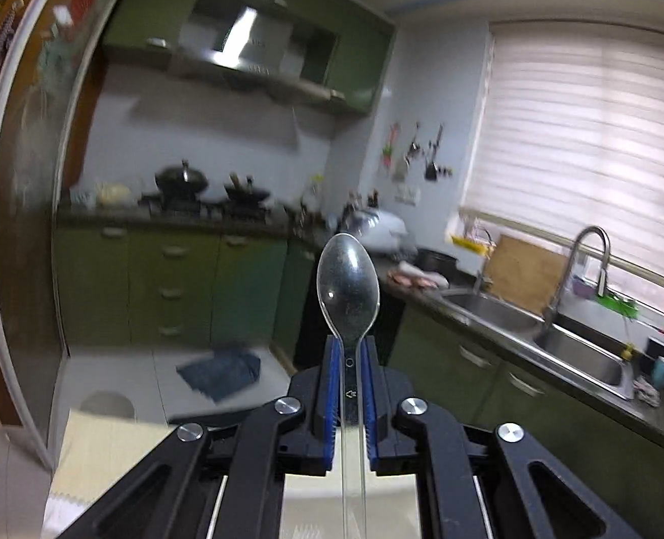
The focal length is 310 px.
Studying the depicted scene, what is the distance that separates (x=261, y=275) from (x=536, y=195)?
1.496 m

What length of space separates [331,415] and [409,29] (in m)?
2.513

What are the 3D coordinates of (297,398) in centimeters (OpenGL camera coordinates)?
(-1.0, -3.7, -8.3)

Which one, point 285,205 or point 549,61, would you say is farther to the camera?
point 285,205

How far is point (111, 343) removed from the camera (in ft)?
4.440

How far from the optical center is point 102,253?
1.192m

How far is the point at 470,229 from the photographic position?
4.909 ft

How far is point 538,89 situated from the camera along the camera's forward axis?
1.121 meters

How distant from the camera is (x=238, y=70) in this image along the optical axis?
1352mm

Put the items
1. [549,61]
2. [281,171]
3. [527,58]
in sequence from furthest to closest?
[281,171], [527,58], [549,61]

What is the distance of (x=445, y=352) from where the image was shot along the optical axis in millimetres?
909

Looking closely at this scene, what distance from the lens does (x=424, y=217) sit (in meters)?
1.685

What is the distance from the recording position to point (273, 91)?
1.679 meters

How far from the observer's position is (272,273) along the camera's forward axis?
1.762 meters

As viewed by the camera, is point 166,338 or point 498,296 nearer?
point 498,296

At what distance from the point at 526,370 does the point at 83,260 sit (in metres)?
1.798

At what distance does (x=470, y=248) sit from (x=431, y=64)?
1.231 meters

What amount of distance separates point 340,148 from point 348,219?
35.26 inches

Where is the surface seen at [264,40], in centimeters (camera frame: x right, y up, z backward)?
(-42.3, 136.2, -146.2)

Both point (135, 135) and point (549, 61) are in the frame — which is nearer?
point (549, 61)

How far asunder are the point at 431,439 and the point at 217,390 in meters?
1.626

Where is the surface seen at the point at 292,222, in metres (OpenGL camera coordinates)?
(-0.254, 0.297, -1.960)

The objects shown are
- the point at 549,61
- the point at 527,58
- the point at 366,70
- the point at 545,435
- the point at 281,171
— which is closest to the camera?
the point at 545,435
